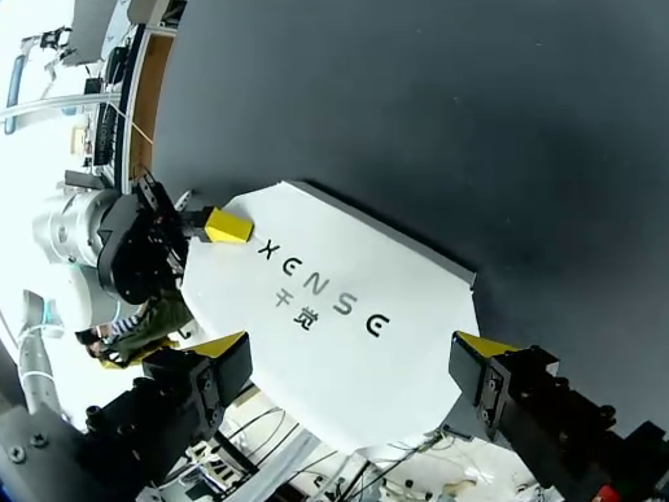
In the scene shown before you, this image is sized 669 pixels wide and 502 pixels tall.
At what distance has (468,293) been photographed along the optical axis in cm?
17.6

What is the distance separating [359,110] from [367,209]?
94 millimetres

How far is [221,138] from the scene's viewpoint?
0.349 meters

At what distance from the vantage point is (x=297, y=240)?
0.214 meters

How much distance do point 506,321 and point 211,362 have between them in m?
0.227

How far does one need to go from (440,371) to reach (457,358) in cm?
6.7

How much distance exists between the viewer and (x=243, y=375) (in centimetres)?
10.2

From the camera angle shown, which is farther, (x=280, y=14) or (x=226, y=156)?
(x=226, y=156)

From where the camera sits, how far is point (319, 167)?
270 millimetres

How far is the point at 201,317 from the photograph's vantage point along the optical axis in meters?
0.190

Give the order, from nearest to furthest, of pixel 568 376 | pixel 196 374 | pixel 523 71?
pixel 196 374, pixel 523 71, pixel 568 376

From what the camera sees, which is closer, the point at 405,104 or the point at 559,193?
the point at 559,193

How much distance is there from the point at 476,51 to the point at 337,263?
0.686 ft

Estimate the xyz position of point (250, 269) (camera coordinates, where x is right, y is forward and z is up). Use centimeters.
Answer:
(-6.4, 20.3, -1.4)

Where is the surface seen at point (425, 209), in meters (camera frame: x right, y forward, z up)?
(0.077, 0.220, 0.035)

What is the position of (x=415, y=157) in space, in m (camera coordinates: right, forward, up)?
(0.067, 0.213, 0.079)

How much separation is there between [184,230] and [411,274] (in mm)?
206

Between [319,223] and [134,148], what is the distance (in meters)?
1.420

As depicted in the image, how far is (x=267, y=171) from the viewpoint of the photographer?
311 mm

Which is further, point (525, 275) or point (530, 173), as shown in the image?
point (525, 275)

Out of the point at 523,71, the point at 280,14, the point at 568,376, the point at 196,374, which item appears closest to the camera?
the point at 196,374

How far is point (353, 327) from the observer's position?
0.171 meters

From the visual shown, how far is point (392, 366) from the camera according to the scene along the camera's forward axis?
155 mm
